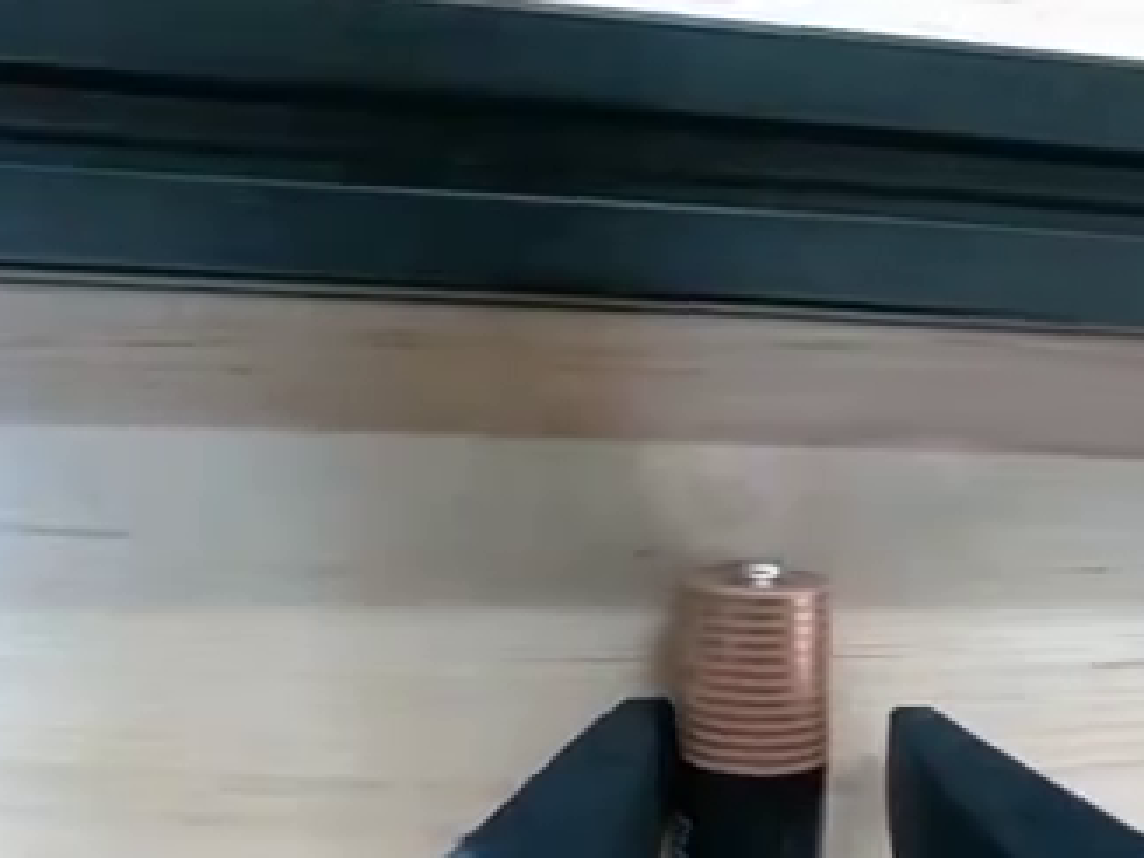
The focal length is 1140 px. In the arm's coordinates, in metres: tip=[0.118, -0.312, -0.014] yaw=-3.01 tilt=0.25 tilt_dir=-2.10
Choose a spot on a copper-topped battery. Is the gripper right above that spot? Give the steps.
Copper-topped battery: pixel (753, 604)
Where the gripper would land: (802, 761)
Gap right in the picture ≈ -0.007 m
Gap up in the picture ≈ 0.018 m
Picture right, in the arm's axes = (cos(yaw), sin(yaw)) = (cos(-3.01), sin(-3.01)) = (-0.991, -0.131)
Picture up, in the arm's axes = (-sin(yaw), cos(yaw)) = (0.131, -0.991)
Move = gap right × picture right + gap up × picture up = -0.007 × (-0.991, -0.131) + 0.018 × (0.131, -0.991) = (0.009, -0.017) m
New position = tip + move = (0.118, -0.312) + (0.009, -0.017) = (0.127, -0.329) m
Distance to move = √(0.009² + (-0.017)²) = 0.019 m
Lined up (within 0.02 m)? 0.019 < 0.02, so yes
